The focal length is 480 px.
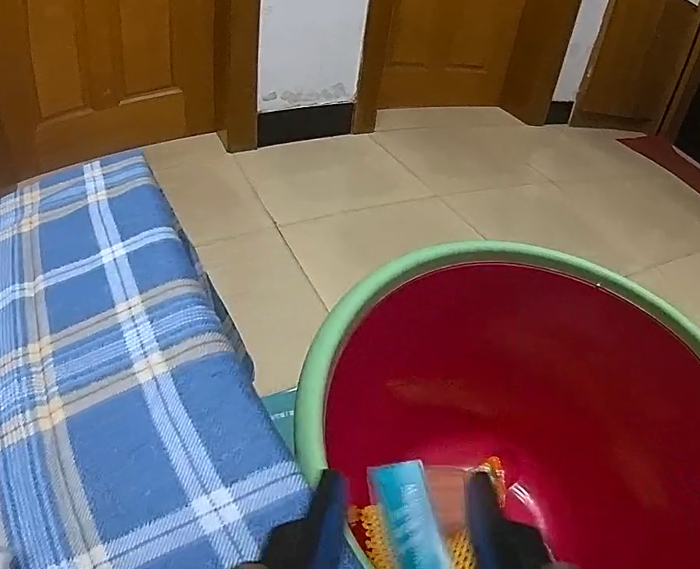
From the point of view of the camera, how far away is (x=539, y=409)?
0.37 meters

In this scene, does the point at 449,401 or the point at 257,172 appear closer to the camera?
the point at 449,401

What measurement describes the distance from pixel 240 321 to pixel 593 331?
80.0 cm

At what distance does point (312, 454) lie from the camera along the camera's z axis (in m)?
0.18

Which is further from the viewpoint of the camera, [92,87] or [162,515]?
[92,87]

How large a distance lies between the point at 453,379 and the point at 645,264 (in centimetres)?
126.0

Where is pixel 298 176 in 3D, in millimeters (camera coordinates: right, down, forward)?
(-163, -335, 1454)

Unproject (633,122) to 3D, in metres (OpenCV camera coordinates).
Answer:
(1.555, -0.993, 2.284)

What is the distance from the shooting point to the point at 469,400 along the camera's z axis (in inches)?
14.71

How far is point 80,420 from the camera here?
0.520ft

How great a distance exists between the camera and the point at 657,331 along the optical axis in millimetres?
255

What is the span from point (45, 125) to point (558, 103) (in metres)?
2.15

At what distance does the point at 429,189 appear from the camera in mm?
1459

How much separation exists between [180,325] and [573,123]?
243.0 centimetres

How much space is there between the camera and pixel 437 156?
1.65 meters

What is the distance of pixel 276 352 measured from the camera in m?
0.93

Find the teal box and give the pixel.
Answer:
(409,533)

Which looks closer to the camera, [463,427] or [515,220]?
[463,427]
